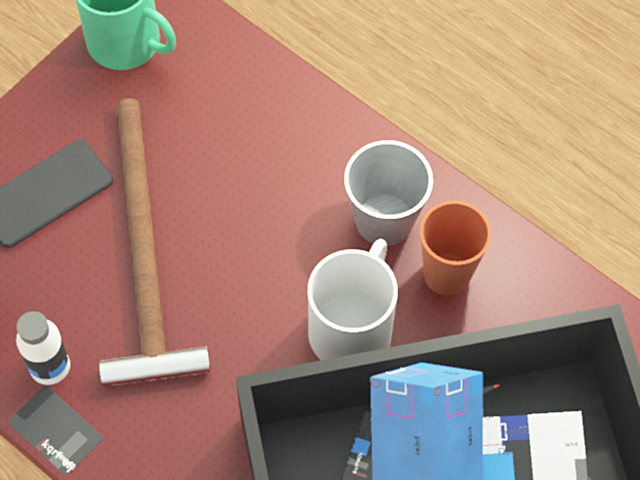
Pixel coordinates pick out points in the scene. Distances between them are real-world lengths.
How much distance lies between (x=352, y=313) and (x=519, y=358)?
18.6 centimetres

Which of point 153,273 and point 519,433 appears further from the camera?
point 153,273

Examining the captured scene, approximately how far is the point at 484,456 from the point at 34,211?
0.570 meters

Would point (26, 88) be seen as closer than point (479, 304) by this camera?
No

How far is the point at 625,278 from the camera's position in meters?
2.468

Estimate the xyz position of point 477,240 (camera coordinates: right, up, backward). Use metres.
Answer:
(0.163, -0.001, -1.549)

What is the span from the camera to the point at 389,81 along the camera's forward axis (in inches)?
103.59

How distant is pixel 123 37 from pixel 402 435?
606mm

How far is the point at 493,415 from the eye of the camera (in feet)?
5.013

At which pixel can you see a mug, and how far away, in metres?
[123,31], 1.642 metres

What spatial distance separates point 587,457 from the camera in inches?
59.41

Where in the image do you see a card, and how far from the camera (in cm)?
(55,430), 152.0 cm

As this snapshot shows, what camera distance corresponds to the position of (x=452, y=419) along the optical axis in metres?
1.288

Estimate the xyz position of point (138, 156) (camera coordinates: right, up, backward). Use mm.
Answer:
(-198, 91, -1633)

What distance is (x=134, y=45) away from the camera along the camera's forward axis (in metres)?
1.673

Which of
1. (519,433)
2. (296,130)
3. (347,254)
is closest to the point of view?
(519,433)

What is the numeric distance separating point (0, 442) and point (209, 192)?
0.875 metres

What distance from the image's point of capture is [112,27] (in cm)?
163.2

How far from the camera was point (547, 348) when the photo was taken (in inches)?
58.76
